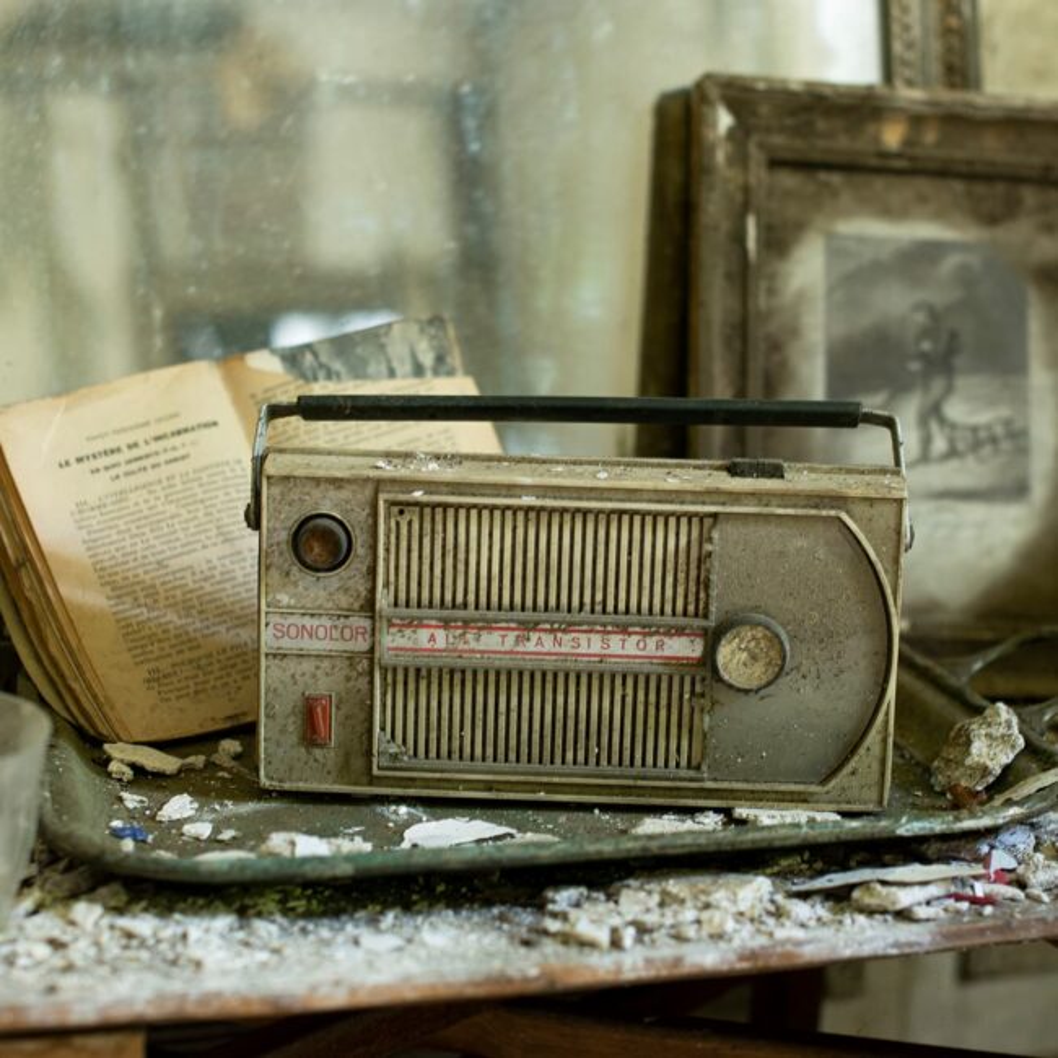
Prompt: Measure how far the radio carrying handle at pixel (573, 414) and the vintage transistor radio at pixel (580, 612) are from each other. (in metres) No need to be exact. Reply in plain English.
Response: The actual distance between the radio carrying handle at pixel (573, 414) and the vintage transistor radio at pixel (580, 612) is close to 0.08 metres.

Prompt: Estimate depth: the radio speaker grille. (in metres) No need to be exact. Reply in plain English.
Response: The depth at the radio speaker grille is 0.74 metres.

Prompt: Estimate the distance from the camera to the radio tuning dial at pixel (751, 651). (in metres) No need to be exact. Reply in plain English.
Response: The photo places the radio tuning dial at pixel (751, 651) at a depth of 0.73 metres.

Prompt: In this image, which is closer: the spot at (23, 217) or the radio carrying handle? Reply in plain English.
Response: Comparing how far the spot at (23, 217) and the radio carrying handle are from the camera, the nearer is the radio carrying handle.

